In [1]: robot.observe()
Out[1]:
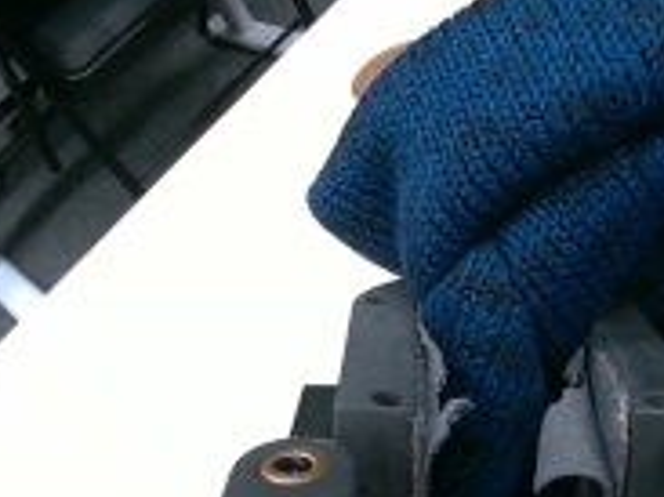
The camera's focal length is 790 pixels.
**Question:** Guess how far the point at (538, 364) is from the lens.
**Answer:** Looks like 89 millimetres.

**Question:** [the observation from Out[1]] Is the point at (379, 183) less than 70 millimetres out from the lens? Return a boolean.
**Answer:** False

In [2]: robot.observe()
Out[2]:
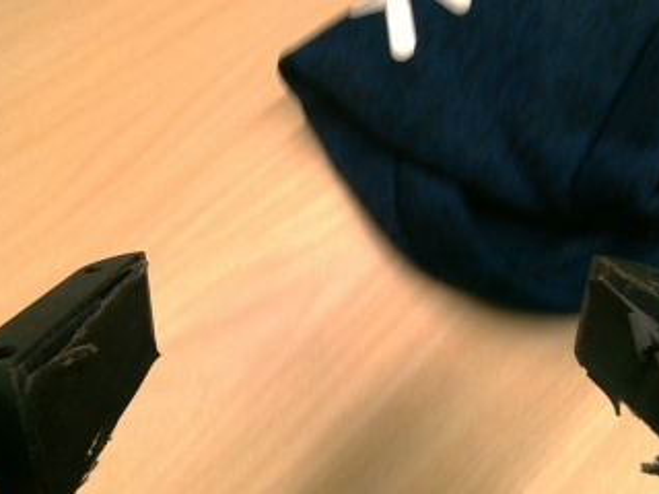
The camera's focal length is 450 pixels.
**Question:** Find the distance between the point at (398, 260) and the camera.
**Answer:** Roughly 182 millimetres.

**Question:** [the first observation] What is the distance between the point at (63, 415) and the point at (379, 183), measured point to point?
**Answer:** Close to 287 millimetres.

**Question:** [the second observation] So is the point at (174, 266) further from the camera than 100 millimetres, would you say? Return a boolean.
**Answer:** True

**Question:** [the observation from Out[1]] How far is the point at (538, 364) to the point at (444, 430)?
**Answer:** That's roughly 13 millimetres.

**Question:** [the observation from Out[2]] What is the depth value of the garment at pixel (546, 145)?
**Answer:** Around 167 millimetres.

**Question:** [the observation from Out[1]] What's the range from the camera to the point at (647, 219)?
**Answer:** About 86 millimetres.

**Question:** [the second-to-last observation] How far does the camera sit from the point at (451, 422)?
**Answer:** 89 millimetres from the camera.

